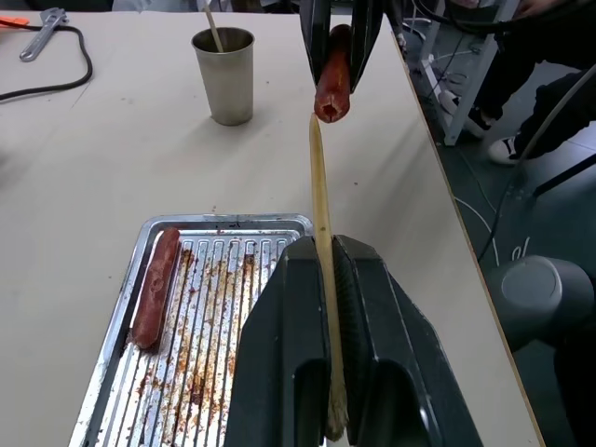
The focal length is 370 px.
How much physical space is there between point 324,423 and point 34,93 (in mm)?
542

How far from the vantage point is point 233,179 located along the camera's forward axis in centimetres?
34.0

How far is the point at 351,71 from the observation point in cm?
15.7

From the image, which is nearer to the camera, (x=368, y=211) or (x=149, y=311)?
(x=149, y=311)

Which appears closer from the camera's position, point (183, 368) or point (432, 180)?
point (183, 368)

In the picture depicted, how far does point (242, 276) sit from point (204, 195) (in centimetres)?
9.5

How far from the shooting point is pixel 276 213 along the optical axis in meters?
0.295

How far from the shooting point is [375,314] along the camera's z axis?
0.065m

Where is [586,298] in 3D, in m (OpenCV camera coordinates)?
(0.308, 0.078, 0.384)

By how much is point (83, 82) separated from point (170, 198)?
266 mm

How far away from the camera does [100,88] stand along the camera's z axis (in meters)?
0.456

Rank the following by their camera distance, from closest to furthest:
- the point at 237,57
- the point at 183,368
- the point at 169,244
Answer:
1. the point at 183,368
2. the point at 169,244
3. the point at 237,57

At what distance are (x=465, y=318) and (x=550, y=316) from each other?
209mm

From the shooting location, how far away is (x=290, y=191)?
0.327m

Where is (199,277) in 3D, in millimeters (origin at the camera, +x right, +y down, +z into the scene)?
(-70, 38, 268)

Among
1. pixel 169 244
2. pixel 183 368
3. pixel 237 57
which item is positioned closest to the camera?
pixel 183 368

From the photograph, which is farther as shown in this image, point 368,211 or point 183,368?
point 368,211

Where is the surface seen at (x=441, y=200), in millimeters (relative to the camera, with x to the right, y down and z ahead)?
(126, -21, 315)

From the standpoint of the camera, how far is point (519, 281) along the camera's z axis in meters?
0.410

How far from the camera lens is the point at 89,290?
0.257 metres

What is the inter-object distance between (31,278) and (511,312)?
1.498ft

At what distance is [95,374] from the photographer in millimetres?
217

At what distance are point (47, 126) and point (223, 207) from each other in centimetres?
24.8
